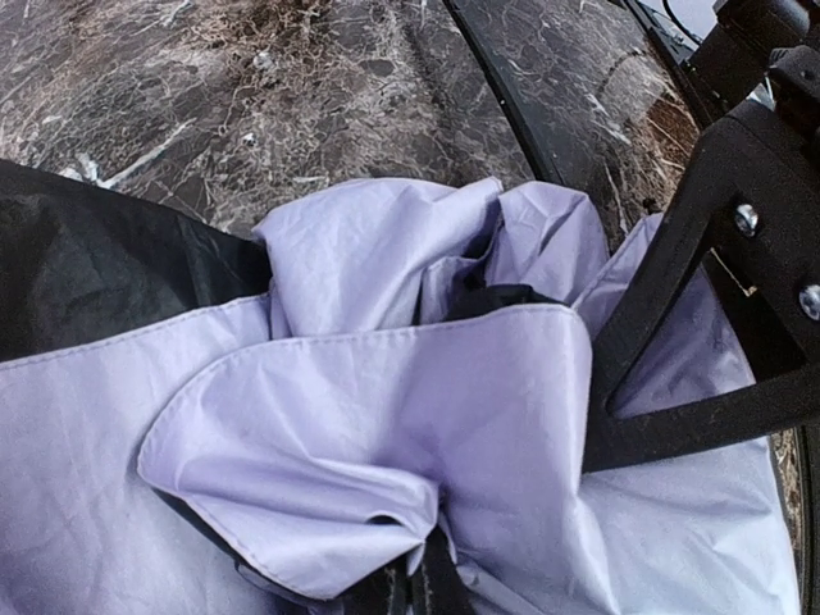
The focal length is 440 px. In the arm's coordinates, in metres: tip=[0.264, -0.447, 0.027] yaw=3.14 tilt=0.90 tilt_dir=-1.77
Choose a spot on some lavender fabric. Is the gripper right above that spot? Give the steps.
Lavender fabric: at (320, 417)
Going straight down, the gripper lands at: (393, 538)
Gap right in the image ≈ -0.022 m
Gap up in the image ≈ 0.028 m
Image right, in the arm's axes = (cos(yaw), sin(yaw)) = (cos(3.14), sin(3.14)) = (-1.000, 0.002)
Image up, in the arm's axes = (-sin(yaw), cos(yaw)) = (-0.002, -1.000)
Move = gap right · image right + gap up · image up = -0.022 · (-1.000, 0.002) + 0.028 · (-0.002, -1.000) = (0.022, -0.028) m
New position = tip + move = (0.264, -0.447) + (0.022, -0.028) = (0.286, -0.475) m
Distance to move = √(0.022² + (-0.028)²) = 0.036 m
Lined up (within 0.02 m)? 0.036 ≥ 0.02, so no
